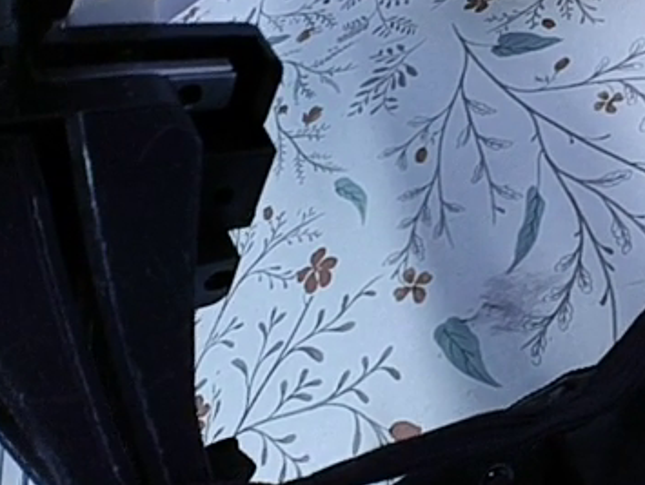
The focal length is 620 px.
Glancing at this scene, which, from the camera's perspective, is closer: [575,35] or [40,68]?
[40,68]

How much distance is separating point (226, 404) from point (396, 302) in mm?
80

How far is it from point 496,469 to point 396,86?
0.207m

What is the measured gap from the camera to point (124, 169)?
0.089 metres

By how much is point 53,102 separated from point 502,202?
16.7 centimetres

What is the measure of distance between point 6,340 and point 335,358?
15.7cm

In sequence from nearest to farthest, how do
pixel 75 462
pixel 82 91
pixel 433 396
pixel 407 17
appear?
pixel 75 462
pixel 82 91
pixel 433 396
pixel 407 17

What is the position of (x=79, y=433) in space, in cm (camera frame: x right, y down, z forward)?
(-3.2, 2.4, 7.4)

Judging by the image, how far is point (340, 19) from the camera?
0.355 metres

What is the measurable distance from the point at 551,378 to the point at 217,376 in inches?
5.37

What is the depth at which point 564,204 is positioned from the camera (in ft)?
0.663

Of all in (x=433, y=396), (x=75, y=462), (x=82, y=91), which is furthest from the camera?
(x=433, y=396)

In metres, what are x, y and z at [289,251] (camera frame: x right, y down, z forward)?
(-0.014, 0.004, 0.265)

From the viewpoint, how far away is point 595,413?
0.370 feet

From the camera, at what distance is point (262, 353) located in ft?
0.796

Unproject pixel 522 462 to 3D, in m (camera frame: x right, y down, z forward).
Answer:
(0.041, 0.046, 0.119)

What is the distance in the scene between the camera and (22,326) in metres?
0.076

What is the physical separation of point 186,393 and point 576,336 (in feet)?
0.434

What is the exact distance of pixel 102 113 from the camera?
0.091m

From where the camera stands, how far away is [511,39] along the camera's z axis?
26.4 cm

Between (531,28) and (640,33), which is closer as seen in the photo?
(640,33)

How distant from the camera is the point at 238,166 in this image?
134mm
